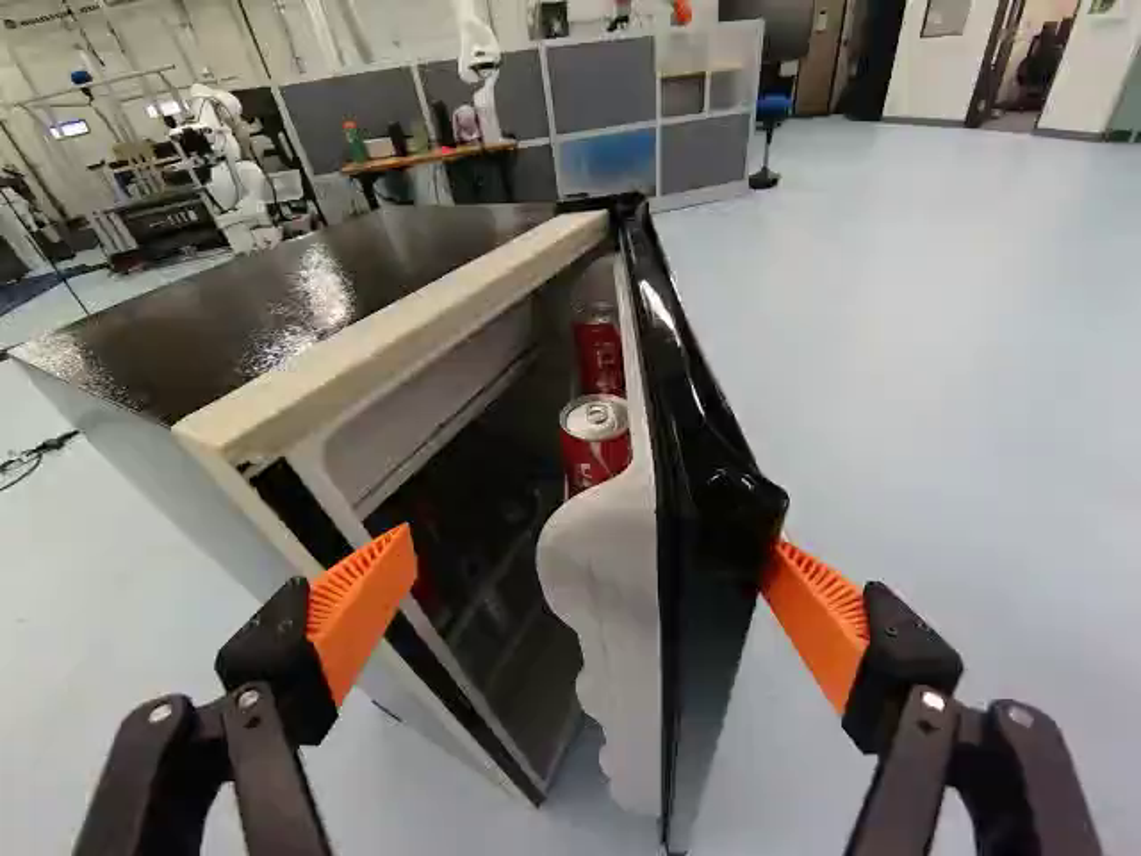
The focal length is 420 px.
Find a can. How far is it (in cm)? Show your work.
Location: (596, 321)
Edges: (593, 304), (604, 392)
Span in the image = √((604 − 593)² + (392 − 304)²) = 89 px
Physical span ≈ 11.6 cm
Depth = focal length × physical span ÷ span in the image = 420 × 11.6 ÷ 89 = 54.7 cm
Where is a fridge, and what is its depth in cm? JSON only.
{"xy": [366, 375], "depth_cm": 24.8}
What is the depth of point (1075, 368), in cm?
144.3
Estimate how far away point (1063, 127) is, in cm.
434.2
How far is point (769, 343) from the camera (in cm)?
179.4
